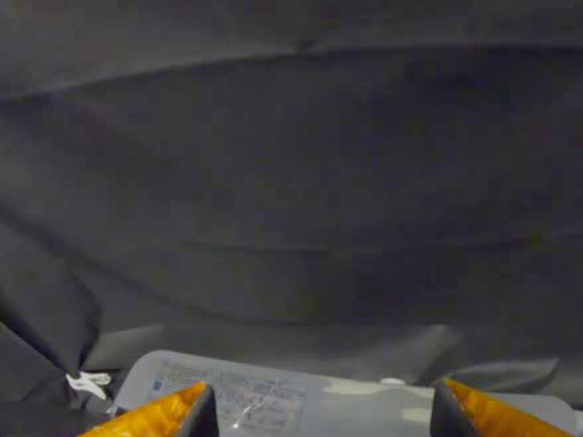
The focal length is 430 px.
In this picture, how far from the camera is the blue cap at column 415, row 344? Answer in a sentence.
I can't find the blue cap in this picture.
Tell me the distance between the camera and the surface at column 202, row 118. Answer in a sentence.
From the look of it, the surface at column 202, row 118 is 42.1cm from the camera.
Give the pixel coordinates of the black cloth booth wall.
column 332, row 168
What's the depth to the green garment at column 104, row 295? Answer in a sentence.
This photo doesn't show any green garment.
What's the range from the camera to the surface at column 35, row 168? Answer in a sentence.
The surface at column 35, row 168 is at a depth of 51.9cm.
